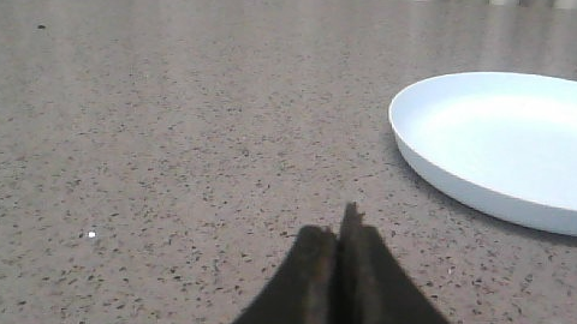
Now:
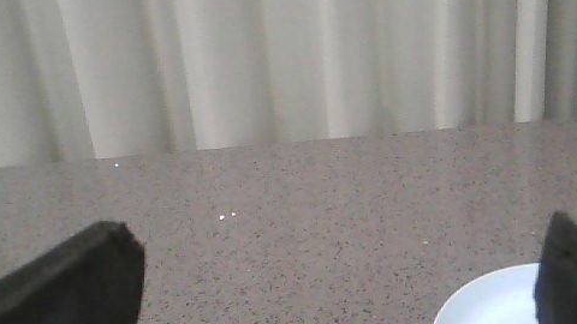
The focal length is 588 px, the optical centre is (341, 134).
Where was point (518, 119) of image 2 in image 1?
[494, 2]
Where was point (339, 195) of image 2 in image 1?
[304, 28]
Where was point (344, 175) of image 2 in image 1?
[311, 17]
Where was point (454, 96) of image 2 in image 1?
out of view
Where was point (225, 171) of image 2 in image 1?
[184, 0]
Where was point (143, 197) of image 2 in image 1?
[92, 6]
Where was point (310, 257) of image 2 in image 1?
[269, 61]
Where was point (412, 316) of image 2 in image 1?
[372, 106]
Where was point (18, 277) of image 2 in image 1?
on the gripper
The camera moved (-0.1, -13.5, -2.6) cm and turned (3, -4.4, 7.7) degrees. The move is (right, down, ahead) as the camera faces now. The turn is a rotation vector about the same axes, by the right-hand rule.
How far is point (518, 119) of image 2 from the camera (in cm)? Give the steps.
Same point in image 1: (494, 2)
Lens distortion: small
Corrected for the turn = (494, 2) rotated by (-3, 4.4, -7.7) degrees = (524, 9)
Parallax in y = 9 - 119 = -110 px
Pixels from centre = 9 - 134 = -125 px
Depth = (focal length * move down - pixels from centre * move ahead) / parallax = (588 * (-13.5) - (-125) * (-2.6)) / (-110) = (-7938 - 325) / (-110) = -8263 / (-110) = 75.1 cm
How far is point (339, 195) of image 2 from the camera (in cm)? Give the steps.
Same point in image 1: (304, 28)
Lens distortion: small
Corrected for the turn = (304, 28) rotated by (-3, 4.4, -7.7) degrees = (338, 63)
Parallax in y = 63 - 195 = -132 px
Pixels from centre = 63 - 134 = -71 px
Depth = (focal length * move down - pixels from centre * move ahead) / parallax = (588 * (-13.5) - (-71) * (-2.6)) / (-132) = (-7938 - 184.6) / (-132) = -8122.6 / (-132) = 61.5 cm
